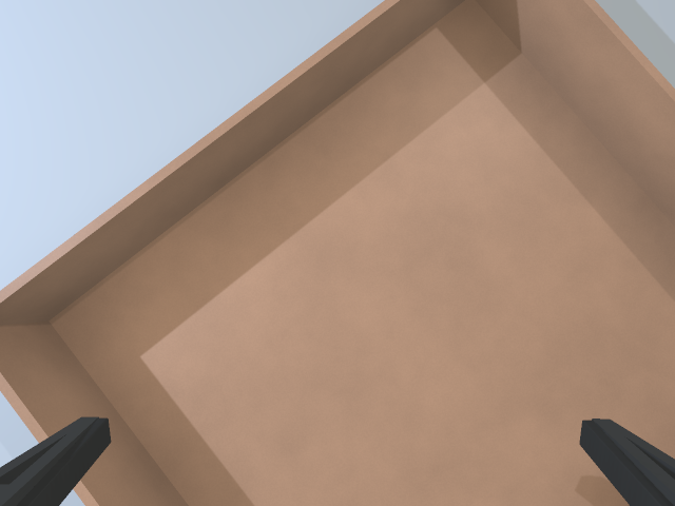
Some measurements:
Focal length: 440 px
Given 400mm, is the point at (190,175) nearer the camera than that? Reply YES or NO.

YES

Tell me the distance between the camera and the bin located at (379,277).

240mm

how far is it the point at (181,254) to the bin located at (379,277)

106mm

please estimate depth for the point at (348,352)

235mm

